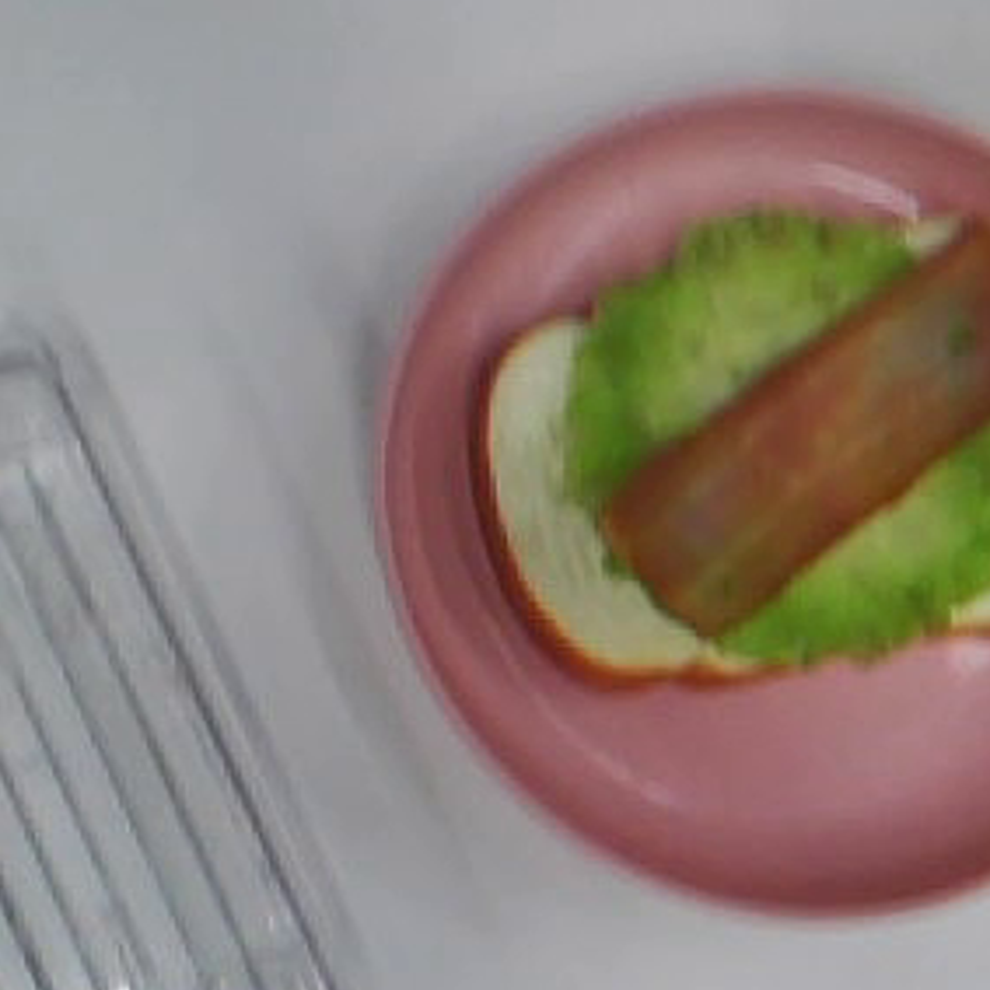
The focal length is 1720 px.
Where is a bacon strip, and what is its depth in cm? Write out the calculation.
Position in the image: (715, 522)
Opposite edges: (788, 362), (894, 496)
Span in pixels = √((894 - 788)² + (496 - 362)²) = 171 px
Real span ≈ 4.1 cm
Distance = focal length · real span / span in pixels = 1720 · 4.1 / 171 = 41.2 cm
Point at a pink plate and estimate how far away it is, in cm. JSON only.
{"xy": [893, 781], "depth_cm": 43.3}
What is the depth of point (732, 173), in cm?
43.9
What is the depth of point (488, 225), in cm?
41.2
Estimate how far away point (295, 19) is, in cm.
44.4
